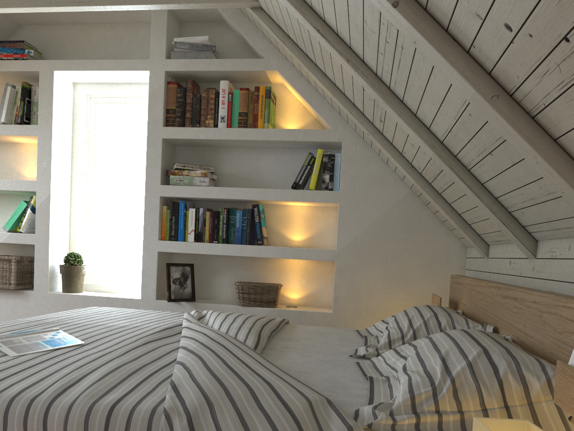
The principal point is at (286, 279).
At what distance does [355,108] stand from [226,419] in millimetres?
1699

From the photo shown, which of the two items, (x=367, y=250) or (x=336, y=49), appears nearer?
(x=336, y=49)

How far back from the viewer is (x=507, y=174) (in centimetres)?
132

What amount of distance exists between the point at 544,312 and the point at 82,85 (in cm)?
303

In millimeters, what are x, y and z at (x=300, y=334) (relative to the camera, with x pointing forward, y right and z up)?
(1991, 55, -222)

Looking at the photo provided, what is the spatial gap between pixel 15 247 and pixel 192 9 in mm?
1875

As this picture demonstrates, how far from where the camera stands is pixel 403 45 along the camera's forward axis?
123cm

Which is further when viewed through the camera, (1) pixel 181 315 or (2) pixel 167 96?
(2) pixel 167 96

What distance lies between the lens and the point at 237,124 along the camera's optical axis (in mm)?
2828

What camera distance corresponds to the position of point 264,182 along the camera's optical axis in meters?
2.97

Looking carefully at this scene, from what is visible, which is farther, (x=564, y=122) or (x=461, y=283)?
(x=461, y=283)

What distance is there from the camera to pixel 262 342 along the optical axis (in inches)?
63.7

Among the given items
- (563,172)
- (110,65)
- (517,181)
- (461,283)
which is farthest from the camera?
(110,65)

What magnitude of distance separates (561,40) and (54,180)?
2921 mm

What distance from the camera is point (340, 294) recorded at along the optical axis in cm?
273

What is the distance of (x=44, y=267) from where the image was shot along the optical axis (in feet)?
9.84

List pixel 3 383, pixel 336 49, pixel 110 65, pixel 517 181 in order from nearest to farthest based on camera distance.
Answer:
1. pixel 3 383
2. pixel 517 181
3. pixel 336 49
4. pixel 110 65

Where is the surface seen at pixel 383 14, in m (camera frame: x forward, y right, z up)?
(1.07, 0.21, 0.58)

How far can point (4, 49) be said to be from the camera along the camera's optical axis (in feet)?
9.71

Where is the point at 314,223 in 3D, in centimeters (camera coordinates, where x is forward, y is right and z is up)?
(294, 17, 34)

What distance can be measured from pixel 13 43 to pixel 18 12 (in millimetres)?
648

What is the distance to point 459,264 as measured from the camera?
103 inches

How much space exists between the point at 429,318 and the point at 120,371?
1029mm
